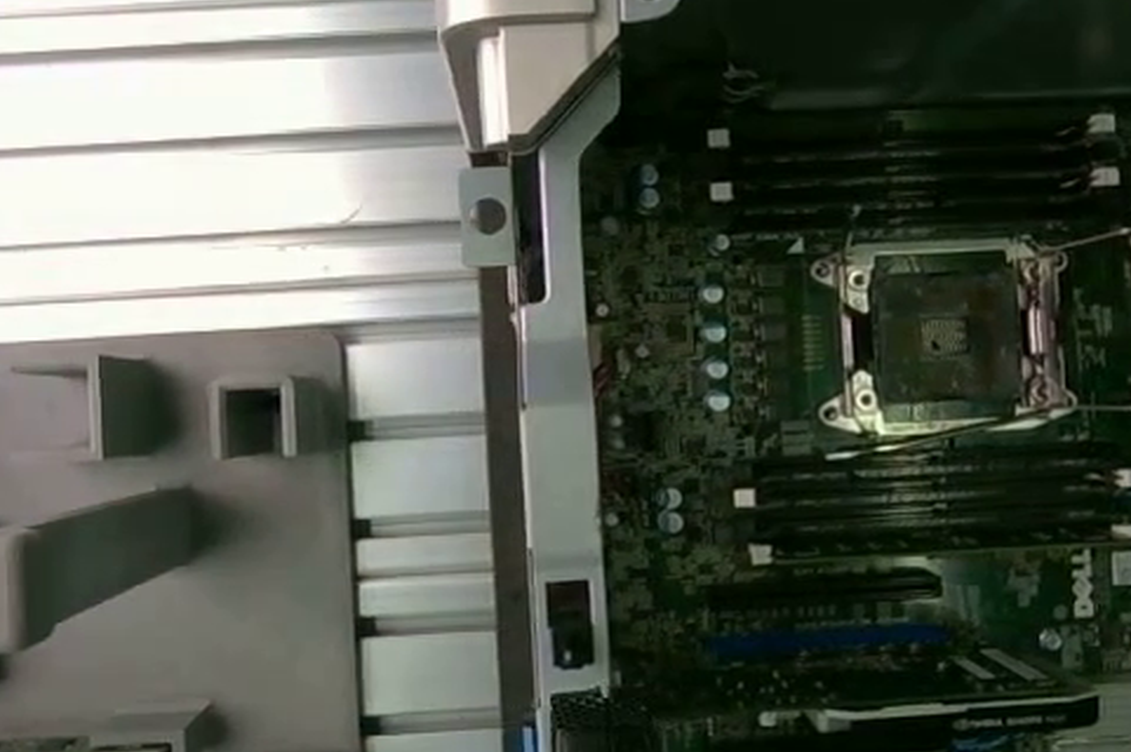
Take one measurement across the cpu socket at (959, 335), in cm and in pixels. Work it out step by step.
Real size: about 8.4 cm
Opposite edges: (841, 342), (1057, 331)
Apparent size = sqrt((1057 - 841)^2 + (342 - 331)^2) = 216 px
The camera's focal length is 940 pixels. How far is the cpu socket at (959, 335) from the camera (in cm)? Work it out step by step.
Distance = focal length * real size / apparent size = 940 * 8.4 / 216 = 36.6 cm
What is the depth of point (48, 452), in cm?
37.2
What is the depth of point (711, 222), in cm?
35.5
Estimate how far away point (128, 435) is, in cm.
35.2
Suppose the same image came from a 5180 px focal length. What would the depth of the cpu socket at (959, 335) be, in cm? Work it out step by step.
Distance = focal length * real size / apparent size = 5180 * 8.4 / 216 = 201.4 cm
